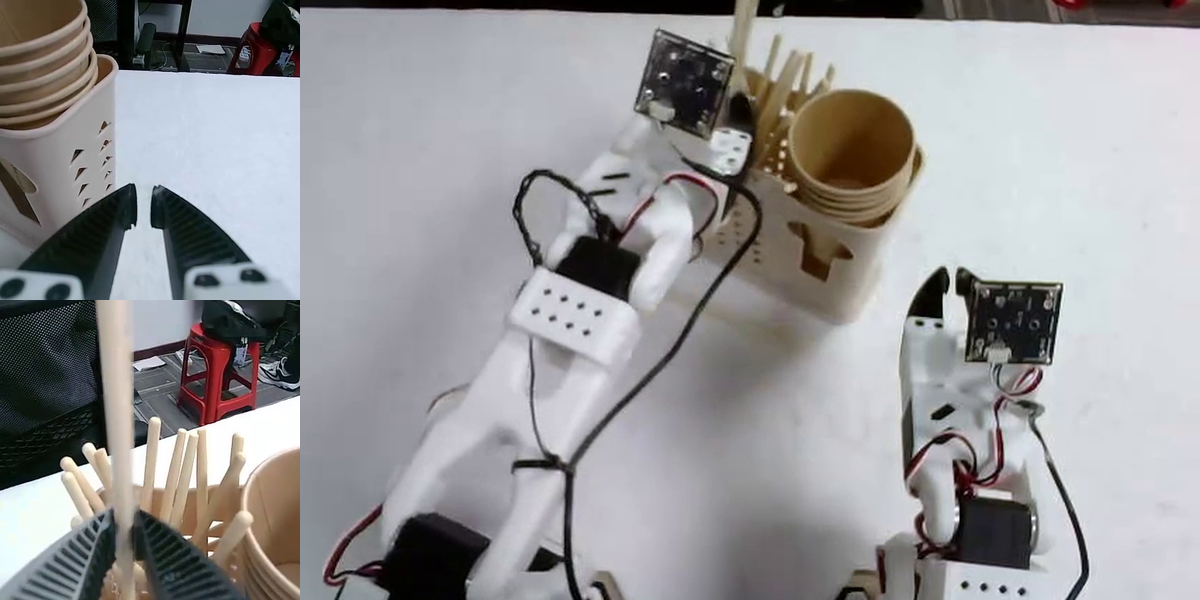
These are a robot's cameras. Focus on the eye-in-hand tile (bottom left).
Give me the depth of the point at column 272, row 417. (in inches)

14.9 inches

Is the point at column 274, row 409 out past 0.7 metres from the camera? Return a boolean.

false

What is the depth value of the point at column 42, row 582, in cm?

8.6 centimetres

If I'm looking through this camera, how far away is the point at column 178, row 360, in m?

1.944 metres

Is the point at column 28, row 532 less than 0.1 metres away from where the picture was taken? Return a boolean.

false

